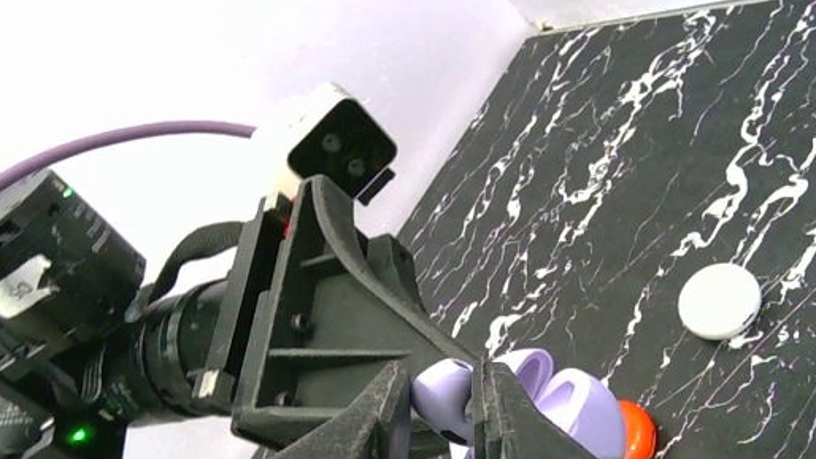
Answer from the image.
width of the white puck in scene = 4.9 centimetres.
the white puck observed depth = 37.9 centimetres.
